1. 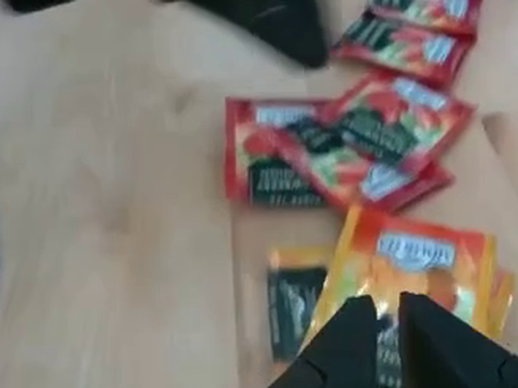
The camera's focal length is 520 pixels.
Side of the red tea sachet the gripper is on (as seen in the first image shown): left
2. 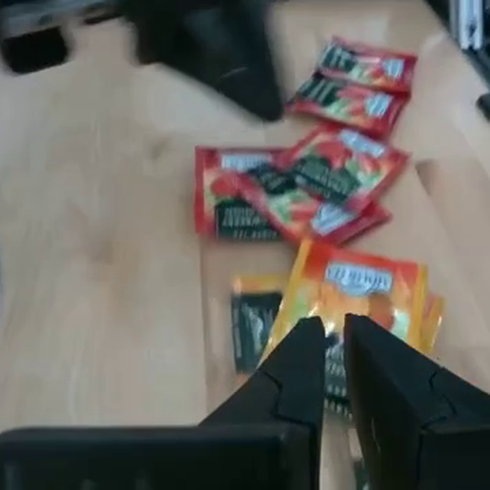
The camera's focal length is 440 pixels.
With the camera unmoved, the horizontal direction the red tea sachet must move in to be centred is left.
